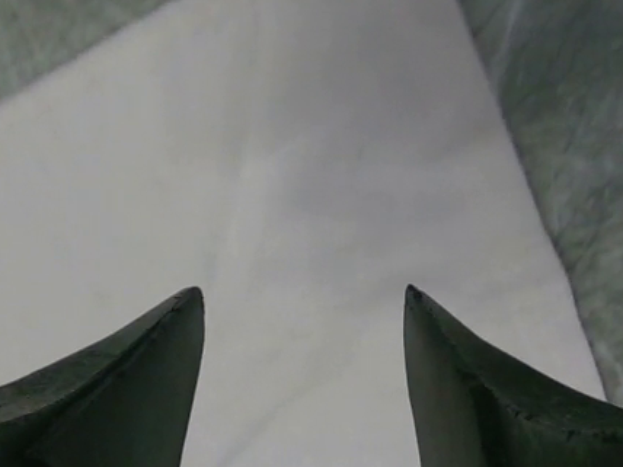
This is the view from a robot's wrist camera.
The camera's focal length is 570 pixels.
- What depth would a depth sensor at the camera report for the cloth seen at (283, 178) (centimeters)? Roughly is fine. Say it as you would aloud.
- nineteen centimetres
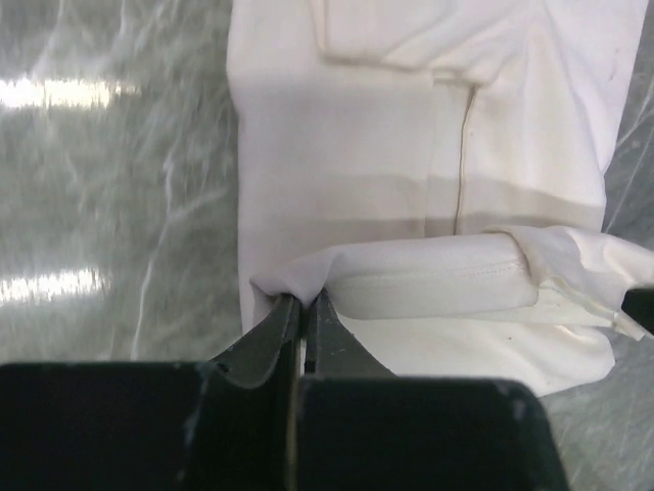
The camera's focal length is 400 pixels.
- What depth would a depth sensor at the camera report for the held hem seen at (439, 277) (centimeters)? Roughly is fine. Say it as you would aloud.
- seventeen centimetres
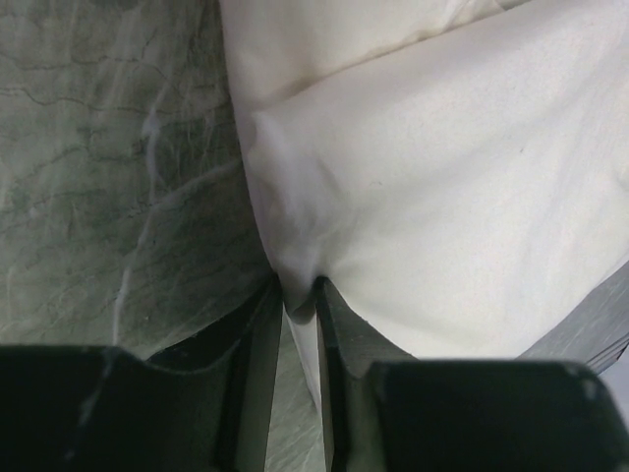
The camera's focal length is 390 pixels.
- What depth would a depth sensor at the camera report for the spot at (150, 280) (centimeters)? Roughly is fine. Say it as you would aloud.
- twelve centimetres
